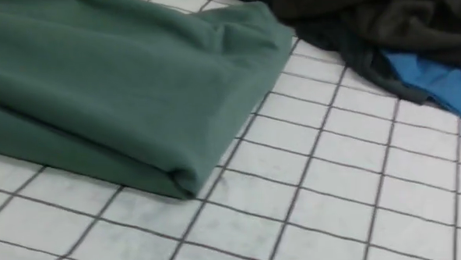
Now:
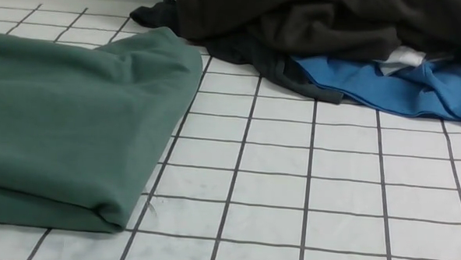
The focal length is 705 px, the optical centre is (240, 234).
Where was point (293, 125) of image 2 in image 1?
[373, 120]
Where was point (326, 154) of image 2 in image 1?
[403, 154]
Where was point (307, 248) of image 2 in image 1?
[373, 245]
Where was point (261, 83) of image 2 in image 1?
[345, 72]
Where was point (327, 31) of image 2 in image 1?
[423, 29]
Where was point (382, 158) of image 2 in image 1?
[459, 167]
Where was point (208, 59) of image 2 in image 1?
[295, 41]
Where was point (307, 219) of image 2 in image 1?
[376, 216]
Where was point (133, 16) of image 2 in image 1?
out of view
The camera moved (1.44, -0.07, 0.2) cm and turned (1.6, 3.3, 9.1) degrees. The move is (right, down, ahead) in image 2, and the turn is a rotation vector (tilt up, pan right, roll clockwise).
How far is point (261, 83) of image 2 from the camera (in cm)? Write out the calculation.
In image 1: (345, 72)
Lens distortion: small
Without the rotation = (345, 72) rotated by (-1.6, -3.3, -9.1) degrees = (278, 82)
Disparity in x = 278 - 261 = 17 px
Pixels from centre = 278 - 240 = 38 px
Depth = (focal length * move right - pixels from centre * move ahead) / disparity = (705 * 1.44 - 38 * 0.2) / 17 = (1015.2 - 7.6) / 17 = 1007.6 / 17 = 59.3 cm
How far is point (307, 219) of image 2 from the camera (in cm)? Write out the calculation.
In image 1: (376, 216)
Lens distortion: small
Without the rotation = (376, 216) rotated by (-1.6, -3.3, -9.1) degrees = (331, 218)
Disparity in x = 331 - 307 = 24 px
Pixels from centre = 331 - 240 = 91 px
Depth = (focal length * move right - pixels from centre * move ahead) / disparity = (705 * 1.44 - 91 * 0.2) / 24 = (1015.2 - 18.2) / 24 = 997 / 24 = 41.5 cm
